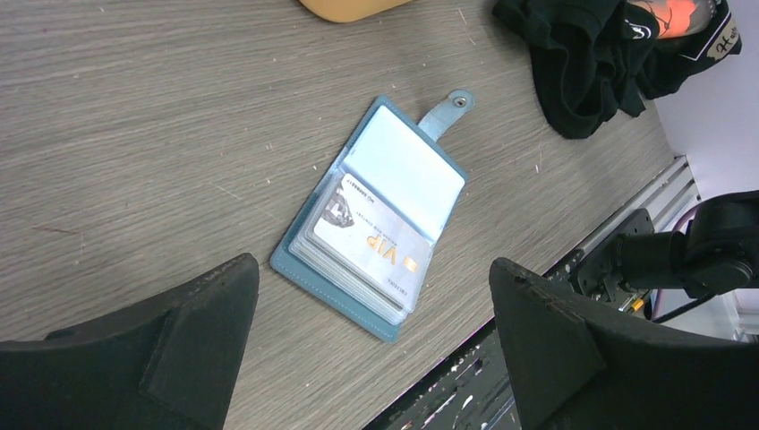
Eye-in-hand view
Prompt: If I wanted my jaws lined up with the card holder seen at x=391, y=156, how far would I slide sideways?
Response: 0.012 metres to the right

